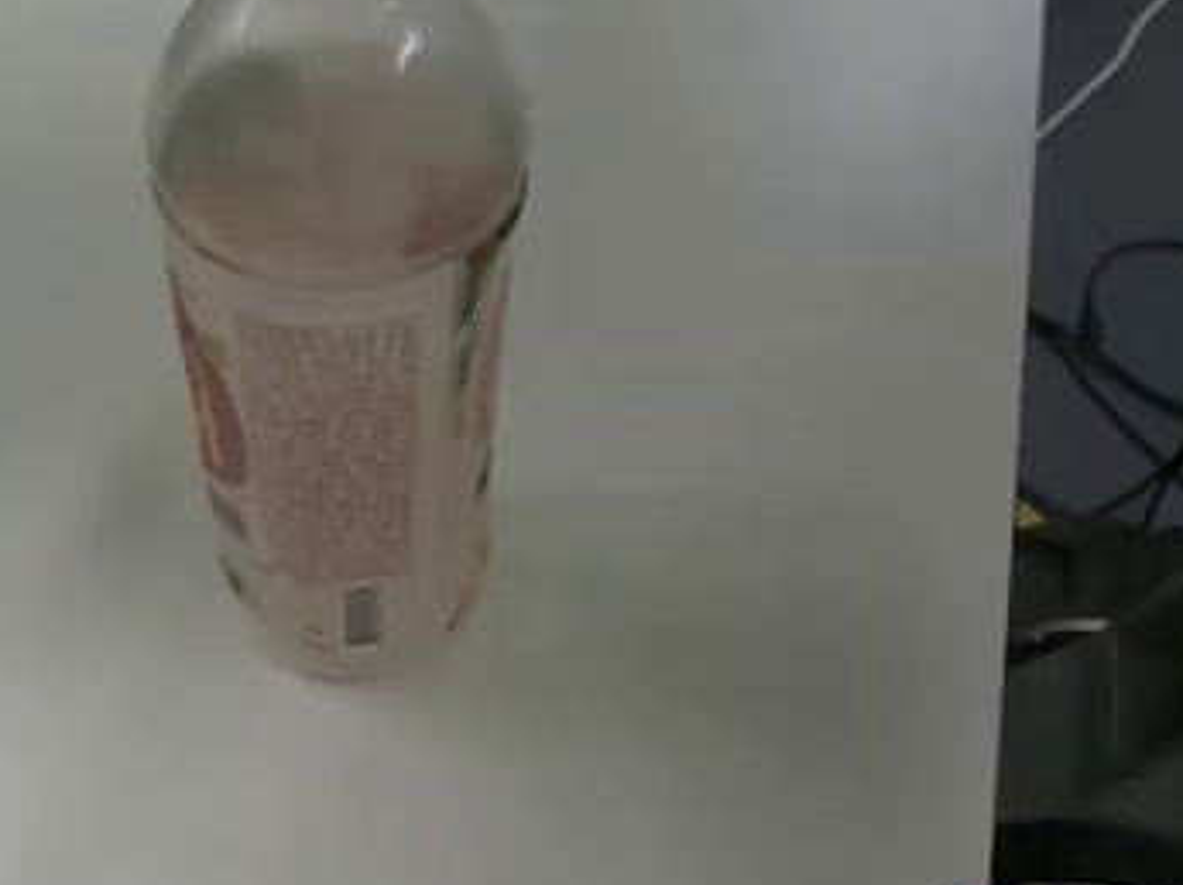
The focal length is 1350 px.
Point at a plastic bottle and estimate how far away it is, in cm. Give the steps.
Pixel: (337, 173)
Edge pixels: (166, 223), (525, 162)
Apparent size = sqrt((525 - 166)**2 + (223 - 162)**2) = 364 px
True size ~ 6.2 cm
Distance from the camera = focal length * true size / apparent size = 1350 * 6.2 / 364 = 23.0 cm
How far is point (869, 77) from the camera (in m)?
0.481
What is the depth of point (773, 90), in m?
0.475
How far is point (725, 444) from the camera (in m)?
0.391
